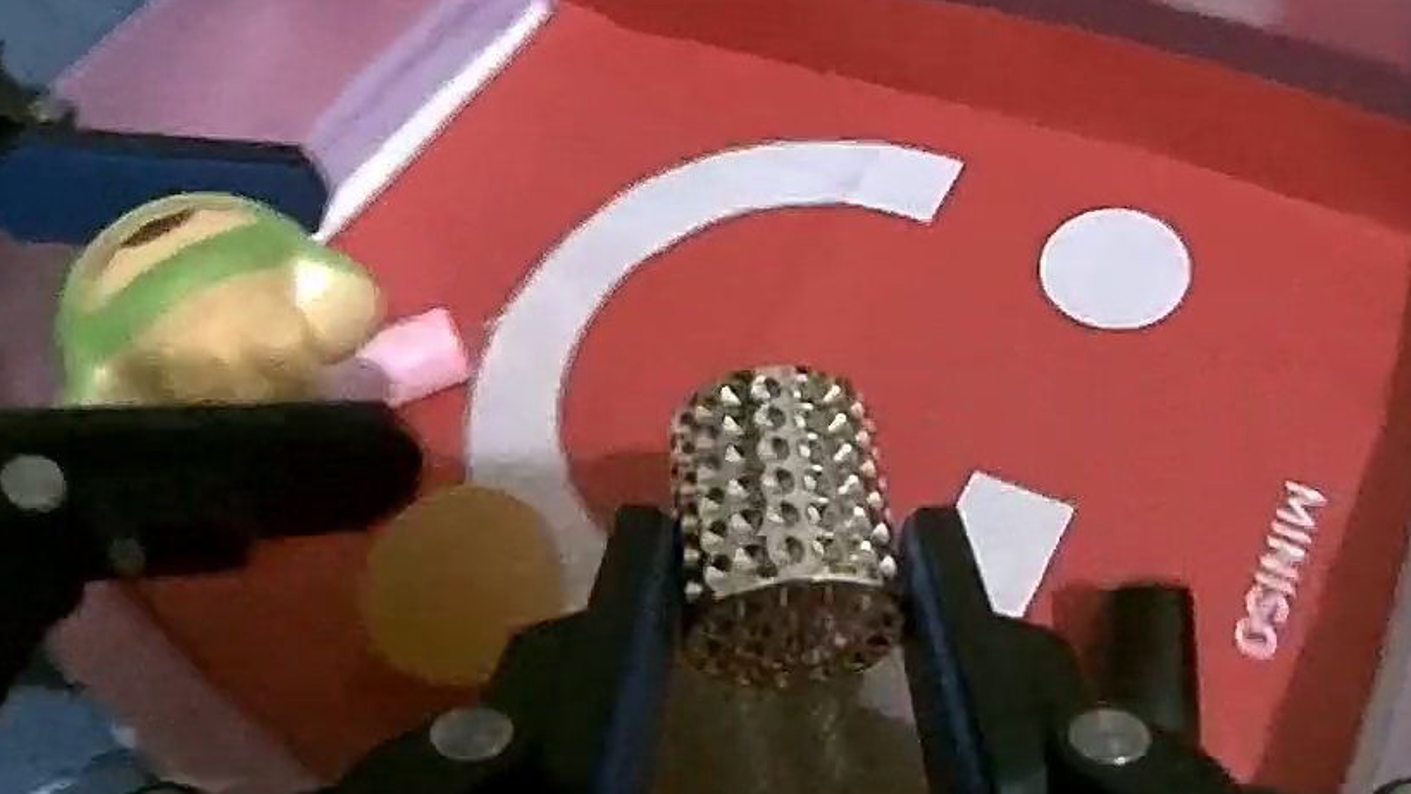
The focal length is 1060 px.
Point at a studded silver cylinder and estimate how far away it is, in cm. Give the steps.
Pixel: (776, 446)
Edge pixels: (771, 368), (798, 683)
Size in the image = sqrt((798 - 771)^2 + (683 - 368)^2) = 316 px
Real size ≈ 3.7 cm
Distance from the camera = focal length * real size / size in the image = 1060 * 3.7 / 316 = 12.4 cm
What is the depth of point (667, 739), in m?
0.15
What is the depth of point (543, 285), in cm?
23.8
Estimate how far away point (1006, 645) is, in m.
0.09
